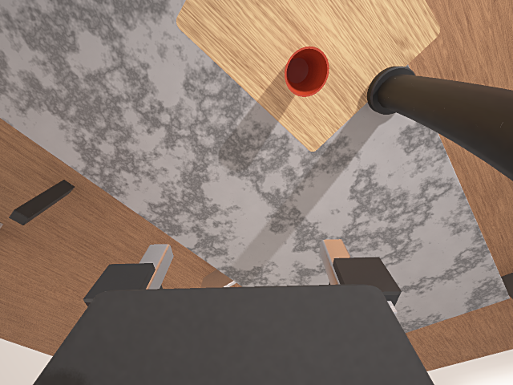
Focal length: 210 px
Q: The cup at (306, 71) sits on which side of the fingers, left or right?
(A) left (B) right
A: (B) right
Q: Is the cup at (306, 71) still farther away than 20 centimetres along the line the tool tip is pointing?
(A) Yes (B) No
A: (A) Yes
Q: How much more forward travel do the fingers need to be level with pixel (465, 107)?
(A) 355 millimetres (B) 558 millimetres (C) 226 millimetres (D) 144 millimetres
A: (D) 144 millimetres
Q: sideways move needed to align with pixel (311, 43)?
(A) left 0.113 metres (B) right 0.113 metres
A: (B) right 0.113 metres
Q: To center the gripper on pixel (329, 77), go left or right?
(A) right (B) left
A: (A) right
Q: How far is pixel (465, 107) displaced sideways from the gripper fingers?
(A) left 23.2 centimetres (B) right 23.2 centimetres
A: (B) right 23.2 centimetres
